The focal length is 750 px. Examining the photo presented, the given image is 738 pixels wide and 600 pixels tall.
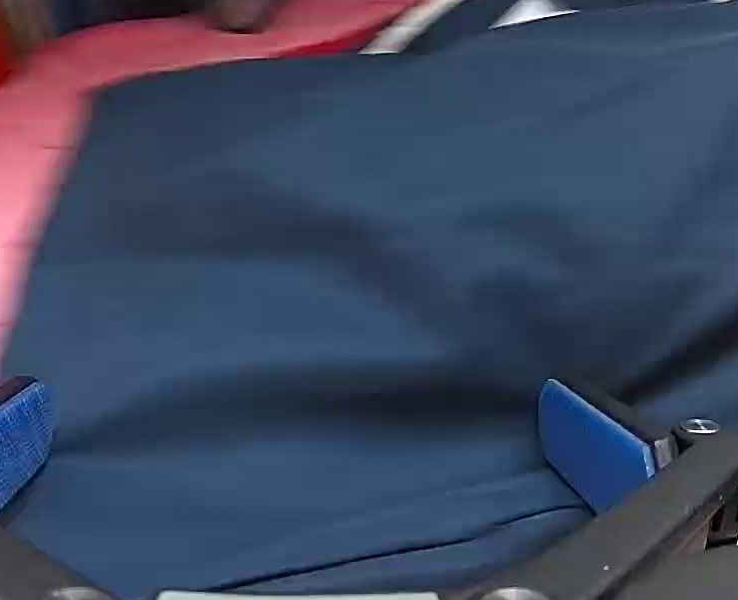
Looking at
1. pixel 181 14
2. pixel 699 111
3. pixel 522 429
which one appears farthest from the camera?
pixel 181 14

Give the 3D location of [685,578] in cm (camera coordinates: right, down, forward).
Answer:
(3.1, 2.8, 6.6)

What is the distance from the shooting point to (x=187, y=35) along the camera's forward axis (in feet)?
1.061

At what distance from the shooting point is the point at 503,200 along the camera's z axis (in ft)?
0.542

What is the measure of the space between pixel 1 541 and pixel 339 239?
0.108 meters

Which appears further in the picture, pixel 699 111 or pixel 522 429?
pixel 699 111

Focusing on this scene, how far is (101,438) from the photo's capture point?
0.138 meters

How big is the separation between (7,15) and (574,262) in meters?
0.302

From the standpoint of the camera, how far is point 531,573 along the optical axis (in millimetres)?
71

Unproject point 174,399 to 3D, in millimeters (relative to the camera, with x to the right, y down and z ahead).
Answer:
(-37, 19, 140)

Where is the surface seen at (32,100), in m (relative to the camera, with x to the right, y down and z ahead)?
(-0.149, -0.087, 0.303)

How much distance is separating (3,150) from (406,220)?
0.195 meters

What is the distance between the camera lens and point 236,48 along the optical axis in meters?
0.307

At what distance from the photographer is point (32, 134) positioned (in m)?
0.281

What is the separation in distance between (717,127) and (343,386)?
113 millimetres

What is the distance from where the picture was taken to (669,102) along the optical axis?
18.0 cm

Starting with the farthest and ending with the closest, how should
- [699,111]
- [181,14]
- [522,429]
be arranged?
[181,14]
[699,111]
[522,429]

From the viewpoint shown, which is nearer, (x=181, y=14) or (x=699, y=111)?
(x=699, y=111)

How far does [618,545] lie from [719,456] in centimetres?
2.7

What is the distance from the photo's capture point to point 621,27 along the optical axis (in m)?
0.208

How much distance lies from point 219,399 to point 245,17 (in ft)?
0.742

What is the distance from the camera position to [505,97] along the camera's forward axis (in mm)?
195
